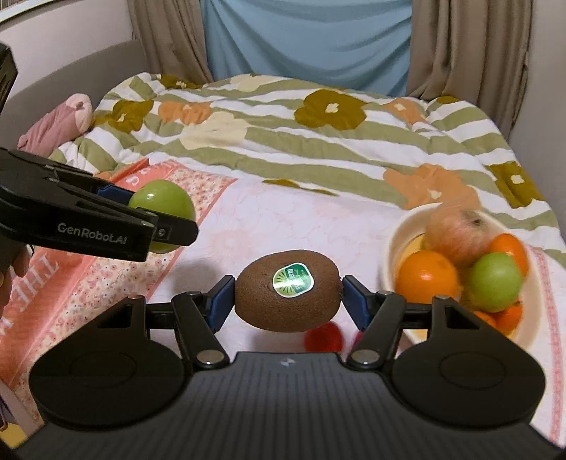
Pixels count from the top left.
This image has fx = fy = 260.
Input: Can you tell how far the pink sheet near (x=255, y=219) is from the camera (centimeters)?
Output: 30.4 cm
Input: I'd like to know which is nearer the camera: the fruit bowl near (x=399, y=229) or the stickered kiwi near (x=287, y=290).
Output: the stickered kiwi
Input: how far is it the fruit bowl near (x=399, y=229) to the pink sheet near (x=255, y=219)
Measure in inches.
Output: 6.3 in
